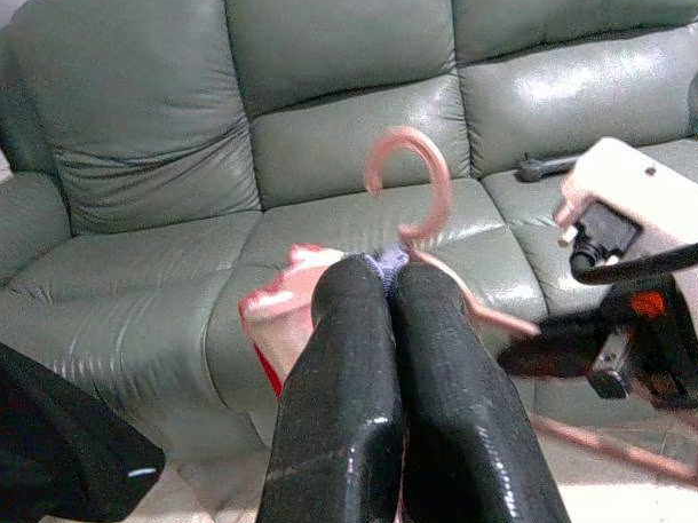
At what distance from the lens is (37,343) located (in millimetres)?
760

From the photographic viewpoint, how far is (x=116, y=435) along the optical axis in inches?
25.36

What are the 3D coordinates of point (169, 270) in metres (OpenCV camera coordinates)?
(-0.345, 0.017, 0.891)

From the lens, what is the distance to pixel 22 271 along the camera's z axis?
0.957m

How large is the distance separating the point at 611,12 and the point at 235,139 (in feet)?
2.861

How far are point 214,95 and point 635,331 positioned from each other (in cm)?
104.2

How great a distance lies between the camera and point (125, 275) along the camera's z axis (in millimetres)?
897

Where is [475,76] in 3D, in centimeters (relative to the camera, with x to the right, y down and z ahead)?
(28.6, -41.9, 103.8)

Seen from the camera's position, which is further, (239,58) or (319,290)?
(239,58)

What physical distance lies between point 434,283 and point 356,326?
0.076ft

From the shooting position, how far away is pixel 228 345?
71.4cm

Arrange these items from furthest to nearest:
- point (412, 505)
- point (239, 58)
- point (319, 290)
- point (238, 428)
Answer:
point (239, 58), point (238, 428), point (319, 290), point (412, 505)

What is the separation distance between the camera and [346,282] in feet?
0.280

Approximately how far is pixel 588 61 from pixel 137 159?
1.013m

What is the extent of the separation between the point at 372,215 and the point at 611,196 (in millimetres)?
754

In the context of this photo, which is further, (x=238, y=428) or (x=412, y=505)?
(x=238, y=428)

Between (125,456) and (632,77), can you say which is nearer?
(125,456)

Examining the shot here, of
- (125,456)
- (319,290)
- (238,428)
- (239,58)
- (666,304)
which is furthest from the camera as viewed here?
(239,58)

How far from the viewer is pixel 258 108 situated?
1.096 meters

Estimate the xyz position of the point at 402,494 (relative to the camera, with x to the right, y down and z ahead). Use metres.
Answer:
(0.007, 0.032, 0.064)

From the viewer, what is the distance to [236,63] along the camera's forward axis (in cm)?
105.8

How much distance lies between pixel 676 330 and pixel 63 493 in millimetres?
719

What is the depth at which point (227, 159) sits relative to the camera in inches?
42.62
